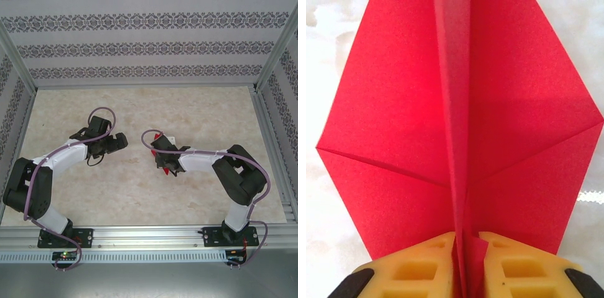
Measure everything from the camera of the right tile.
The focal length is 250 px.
### Say whether the paper plane seen at (524,124) is located less than 210 millimetres from the camera that shot this. Write 1 for yes and 0 for no.
1

### I'd like the distance from the camera to the surface at (368,98). [mm] No need to be exact.
Depth: 103 millimetres.

### From where this photo was taken, how far away is the surface at (326,218), in mm? No need to be exact.
It's roughly 103 millimetres from the lens.

### Let me know the depth of the surface at (353,118). [mm] No need to be exact.
I'd estimate 103 millimetres.

### Camera-to-surface at (307,143) range, in mm? No need to be exact.
Roughly 107 millimetres from the viewpoint.

### What distance is the surface at (573,84) from the camera at, in mm? No need to be exact.
Somewhere near 94 millimetres.

